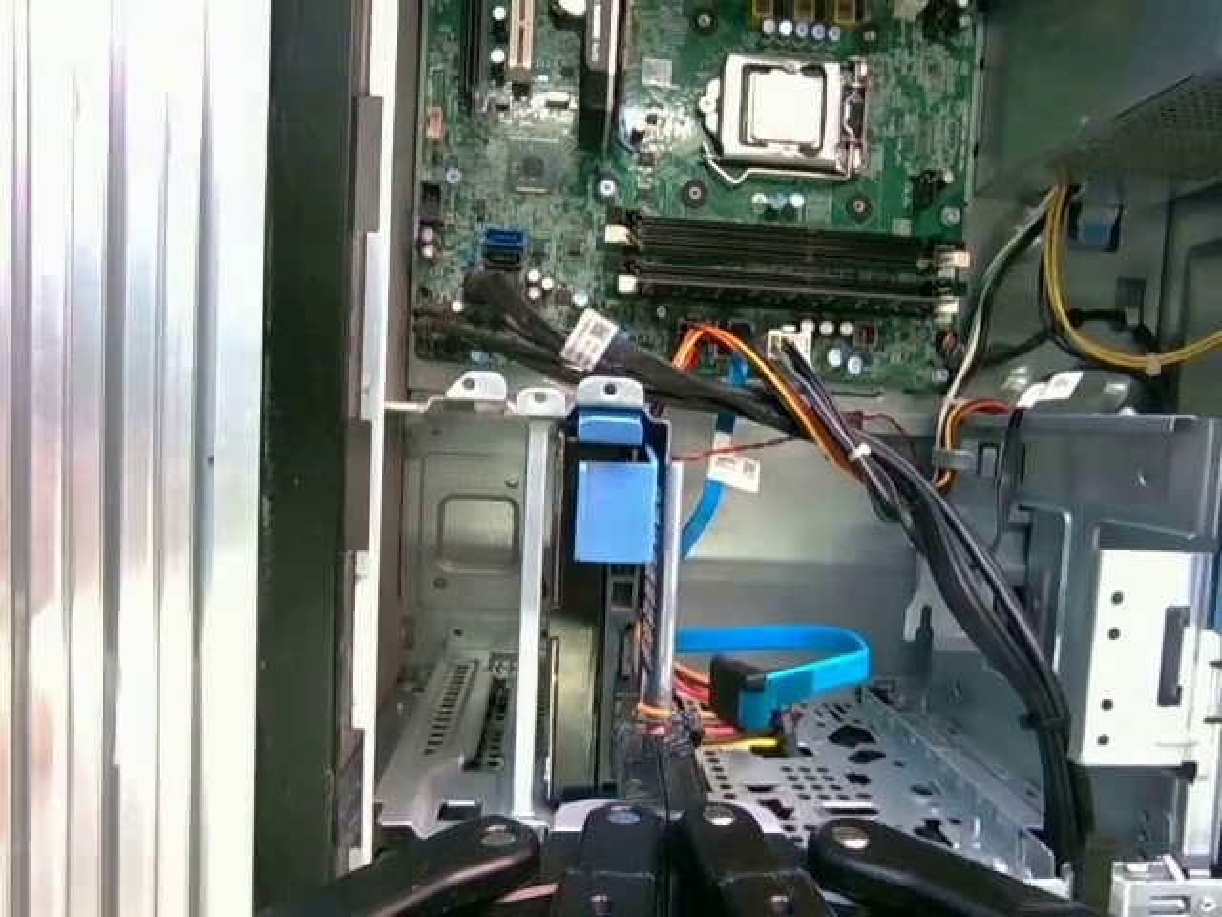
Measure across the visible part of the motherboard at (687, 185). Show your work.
Physical size ~ 24.3 cm
Opposite edges: (420, 175), (965, 196)
Size in the image = sqrt((965 - 420)**2 + (196 - 175)**2) = 545 px
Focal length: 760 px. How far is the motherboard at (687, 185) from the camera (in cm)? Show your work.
Distance from the camera = focal length * physical size / size in the image = 760 * 24.3 / 545 = 33.9 cm
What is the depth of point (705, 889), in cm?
10.0
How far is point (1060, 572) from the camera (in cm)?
27.0
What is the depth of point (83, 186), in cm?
33.1
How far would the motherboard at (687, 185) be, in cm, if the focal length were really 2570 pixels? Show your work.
Distance from the camera = focal length * physical size / size in the image = 2570 * 24.3 / 545 = 114.6 cm
